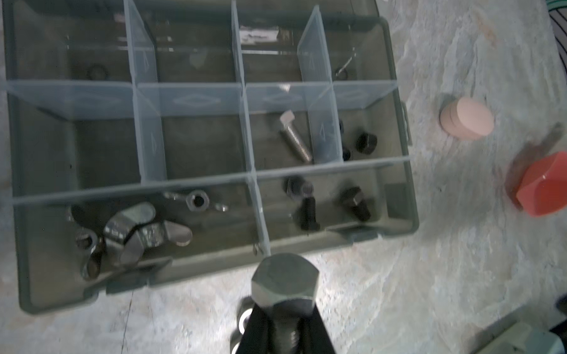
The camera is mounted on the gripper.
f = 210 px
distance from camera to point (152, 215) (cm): 17.3
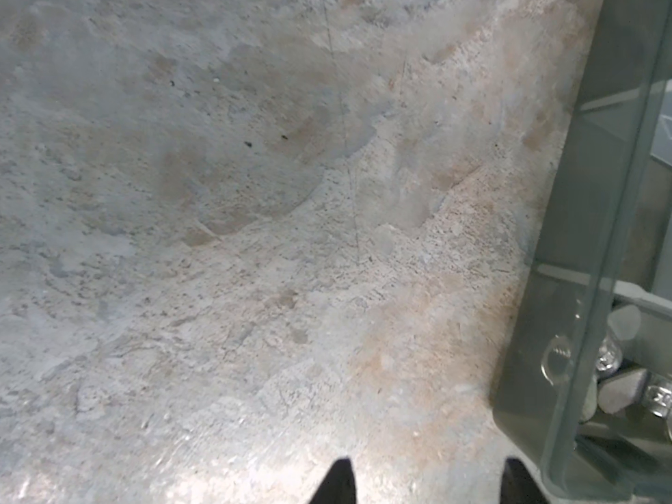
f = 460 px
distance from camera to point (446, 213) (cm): 17.5
